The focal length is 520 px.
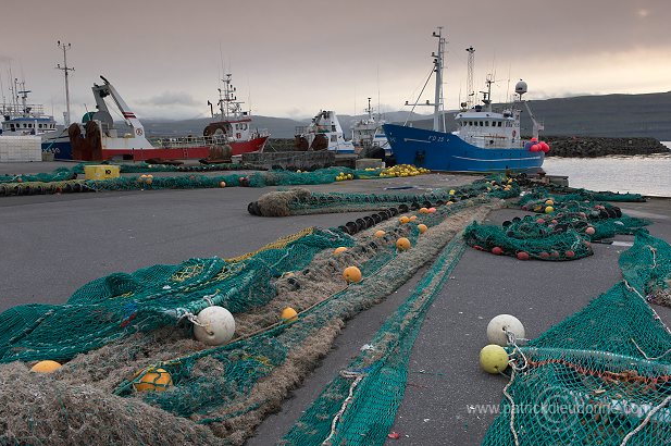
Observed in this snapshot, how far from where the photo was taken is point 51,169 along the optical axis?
22097 millimetres

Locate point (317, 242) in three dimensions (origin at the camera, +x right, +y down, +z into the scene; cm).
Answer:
(-19, 20, 543)

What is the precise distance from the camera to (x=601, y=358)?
2548mm

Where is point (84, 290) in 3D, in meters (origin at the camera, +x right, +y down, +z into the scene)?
(-1.88, 0.51, 3.87)

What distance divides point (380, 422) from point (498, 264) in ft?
11.9

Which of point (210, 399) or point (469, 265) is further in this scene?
point (469, 265)

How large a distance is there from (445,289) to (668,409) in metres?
2.66

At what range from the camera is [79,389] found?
181 cm

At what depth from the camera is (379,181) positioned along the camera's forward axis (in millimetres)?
16626

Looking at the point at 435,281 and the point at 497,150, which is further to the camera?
the point at 497,150

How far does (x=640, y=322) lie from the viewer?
317 cm

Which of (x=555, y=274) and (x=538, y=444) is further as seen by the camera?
(x=555, y=274)

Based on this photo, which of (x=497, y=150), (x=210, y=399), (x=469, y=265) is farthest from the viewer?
(x=497, y=150)

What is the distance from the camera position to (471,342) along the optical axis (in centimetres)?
347

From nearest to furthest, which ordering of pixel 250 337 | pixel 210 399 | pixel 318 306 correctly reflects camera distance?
pixel 210 399 < pixel 250 337 < pixel 318 306

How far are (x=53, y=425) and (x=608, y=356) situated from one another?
2419mm

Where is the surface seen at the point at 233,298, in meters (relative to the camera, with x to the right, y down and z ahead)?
(-0.66, 0.49, 3.34)

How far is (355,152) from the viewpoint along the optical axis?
40908 millimetres

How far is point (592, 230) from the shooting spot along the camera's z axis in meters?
6.87

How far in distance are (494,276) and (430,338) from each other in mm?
1876

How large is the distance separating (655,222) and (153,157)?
26.1m

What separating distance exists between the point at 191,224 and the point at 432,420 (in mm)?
6427

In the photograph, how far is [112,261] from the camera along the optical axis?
577cm
